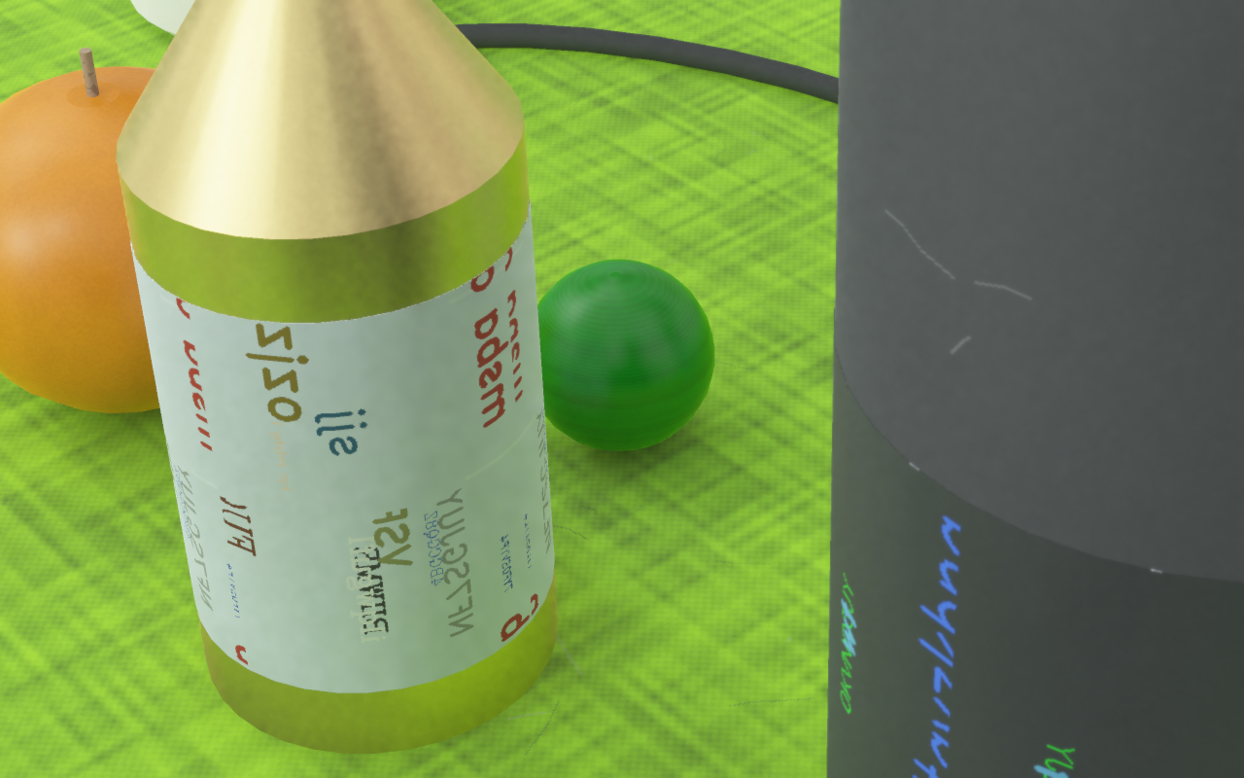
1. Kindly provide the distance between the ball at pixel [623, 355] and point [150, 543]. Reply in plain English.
4.1 in
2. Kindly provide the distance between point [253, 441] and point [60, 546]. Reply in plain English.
4.2 in
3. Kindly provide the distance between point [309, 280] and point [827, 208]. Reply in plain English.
9.1 in
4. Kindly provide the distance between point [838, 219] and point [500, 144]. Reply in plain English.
5.6 in
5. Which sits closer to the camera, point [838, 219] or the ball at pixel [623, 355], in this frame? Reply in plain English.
Point [838, 219] is closest.
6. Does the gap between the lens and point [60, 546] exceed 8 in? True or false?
true
